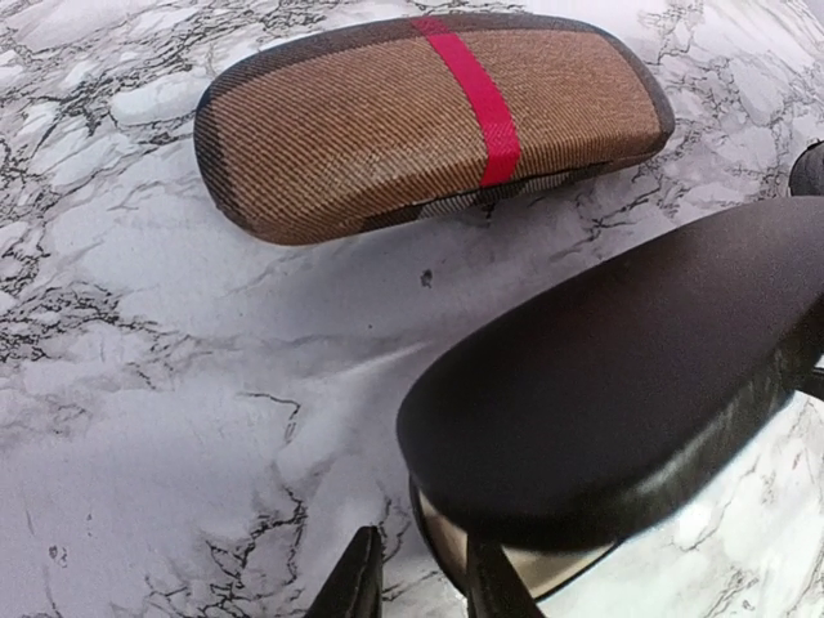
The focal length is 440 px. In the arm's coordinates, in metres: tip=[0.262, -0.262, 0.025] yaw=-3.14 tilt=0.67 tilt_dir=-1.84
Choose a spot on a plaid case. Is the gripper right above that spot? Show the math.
Plaid case: pixel (344, 131)
Where the gripper would land: (410, 526)
Error right in the image ≈ -0.021 m
Error up in the image ≈ 0.092 m
Image right, in the arm's axes = (cos(yaw), sin(yaw)) = (cos(-3.14), sin(-3.14)) = (-1.000, -0.002)
Image up, in the arm's axes = (-sin(yaw), cos(yaw)) = (0.002, -1.000)
Move = error right · image right + error up · image up = -0.021 · (-1.000, -0.002) + 0.092 · (0.002, -1.000) = (0.021, -0.092) m
Goal = tip + move = (0.262, -0.262) + (0.021, -0.092) = (0.283, -0.354) m
Distance to move = √(0.021² + (-0.092)²) = 0.094 m
Lined up (within 0.02 m)? 0.094 ≥ 0.02, so no
